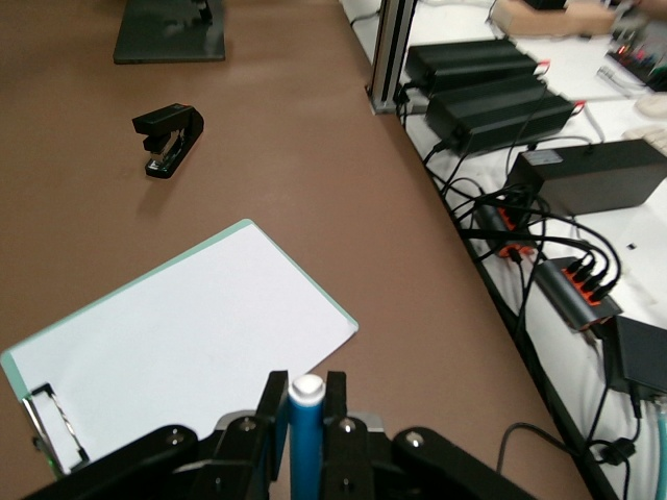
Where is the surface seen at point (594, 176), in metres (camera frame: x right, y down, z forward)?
(0.371, -0.108, 0.574)

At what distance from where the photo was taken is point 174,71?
780 mm

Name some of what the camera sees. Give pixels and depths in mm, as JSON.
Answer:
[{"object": "blue marker", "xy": [304, 438], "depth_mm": 143}]

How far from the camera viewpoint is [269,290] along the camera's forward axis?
1.588 feet

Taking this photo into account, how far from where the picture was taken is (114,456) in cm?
10.3

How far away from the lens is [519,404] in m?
0.423

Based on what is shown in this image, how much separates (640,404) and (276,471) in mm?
459

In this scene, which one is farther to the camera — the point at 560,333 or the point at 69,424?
the point at 560,333

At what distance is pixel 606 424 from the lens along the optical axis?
419 mm

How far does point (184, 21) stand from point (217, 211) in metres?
0.603

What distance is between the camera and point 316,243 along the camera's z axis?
539 millimetres

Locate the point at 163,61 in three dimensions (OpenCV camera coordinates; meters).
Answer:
(-0.344, -0.377, 0.795)

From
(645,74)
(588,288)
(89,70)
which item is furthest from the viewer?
(645,74)

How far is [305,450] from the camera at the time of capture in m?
0.144

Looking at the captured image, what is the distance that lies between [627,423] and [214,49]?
0.917 metres

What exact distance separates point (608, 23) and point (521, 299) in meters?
1.034

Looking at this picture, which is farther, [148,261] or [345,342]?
[148,261]

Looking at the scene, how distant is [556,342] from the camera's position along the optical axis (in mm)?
481
